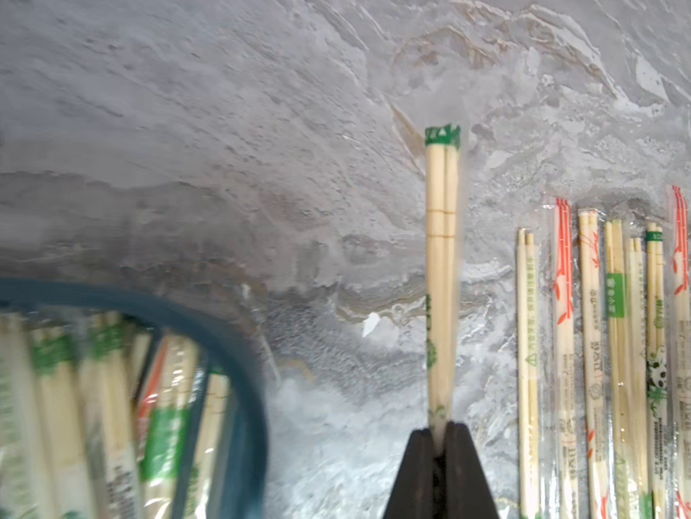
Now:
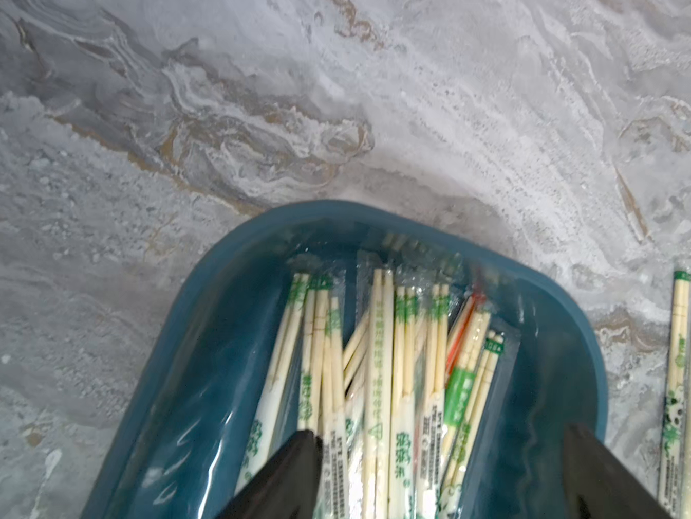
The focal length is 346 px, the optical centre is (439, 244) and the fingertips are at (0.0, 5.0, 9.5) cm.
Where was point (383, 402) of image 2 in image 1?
[34, 482]
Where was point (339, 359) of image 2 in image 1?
out of view
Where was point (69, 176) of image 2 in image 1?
out of view
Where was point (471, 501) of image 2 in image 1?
out of view
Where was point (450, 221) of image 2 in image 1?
[147, 219]
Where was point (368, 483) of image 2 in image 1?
out of view
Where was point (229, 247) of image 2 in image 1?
out of view
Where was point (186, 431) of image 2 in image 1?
out of view
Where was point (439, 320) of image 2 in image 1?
[107, 358]
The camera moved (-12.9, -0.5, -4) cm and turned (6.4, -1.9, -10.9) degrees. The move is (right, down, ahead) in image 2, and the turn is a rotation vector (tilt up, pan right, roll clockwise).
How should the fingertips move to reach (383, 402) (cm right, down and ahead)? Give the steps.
Same point in image 1: (34, 482)
Lens distortion: small
With the camera's turn undone = (34, 482) rotated by (-6.4, 1.9, 10.9) degrees = (-10, 446)
Disparity in x = -10 − 383 = -393 px
Pixels from centre = -10 − 439 = -449 px
Depth = (focal length × move right − pixels from centre × move ahead) / disparity = (346 × (-12.9) − (-449) × (-4)) / (-393) = (-4463.4 − 1796) / (-393) = -6259.4 / (-393) = 15.9 cm
Right of the camera ≈ -2.5 cm
Down from the camera ≈ 6.8 cm
Offset = (right, down, depth) − fingertips = (-2.5, 6.8, 15.9) − (0.0, 5.0, 9.5) = (-2.5, 1.8, 6.4) cm
Between the fingers? no
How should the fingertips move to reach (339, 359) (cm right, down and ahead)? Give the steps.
Same point in image 1: out of view, so can't triangulate
Depth ≈ 16.8 cm
Right of the camera ≈ -4.9 cm
Down from the camera ≈ 5.2 cm
Offset = (right, down, depth) − fingertips = (-4.9, 5.2, 16.8) − (0.0, 5.0, 9.5) = (-4.9, 0.2, 7.3) cm
Between the fingers? no
